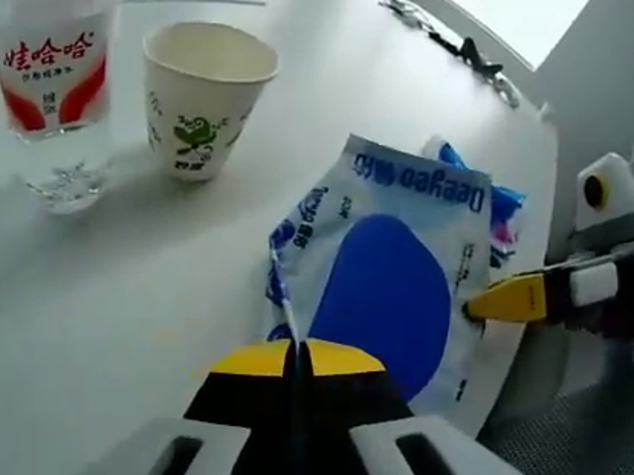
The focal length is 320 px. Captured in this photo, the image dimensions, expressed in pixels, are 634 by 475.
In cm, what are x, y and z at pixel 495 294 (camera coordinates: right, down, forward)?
(10.1, 3.4, 16.1)

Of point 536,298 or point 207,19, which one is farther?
point 207,19

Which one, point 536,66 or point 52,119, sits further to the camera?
point 536,66

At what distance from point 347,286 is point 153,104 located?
0.134m

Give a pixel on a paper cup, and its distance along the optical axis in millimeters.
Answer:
(207, 95), 130 millimeters

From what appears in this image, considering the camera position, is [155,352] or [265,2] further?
[265,2]

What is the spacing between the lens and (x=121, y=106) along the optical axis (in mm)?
190

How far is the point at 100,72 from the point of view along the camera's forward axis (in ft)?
0.296

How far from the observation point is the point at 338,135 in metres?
0.283

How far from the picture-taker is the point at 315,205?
0.192m

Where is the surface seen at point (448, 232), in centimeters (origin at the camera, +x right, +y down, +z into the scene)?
(8.2, -0.1, 19.0)

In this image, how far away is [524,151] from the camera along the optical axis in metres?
0.604

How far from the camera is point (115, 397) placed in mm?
109

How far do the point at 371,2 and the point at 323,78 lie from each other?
0.777m

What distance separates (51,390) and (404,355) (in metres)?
0.166

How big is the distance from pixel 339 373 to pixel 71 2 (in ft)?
0.471

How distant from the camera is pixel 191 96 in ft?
0.428

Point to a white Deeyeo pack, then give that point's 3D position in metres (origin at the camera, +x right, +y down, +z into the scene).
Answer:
[387, 286], at (0.036, 0.025, 0.162)

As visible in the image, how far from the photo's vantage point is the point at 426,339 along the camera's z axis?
15.6 cm

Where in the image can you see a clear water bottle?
[58, 26]
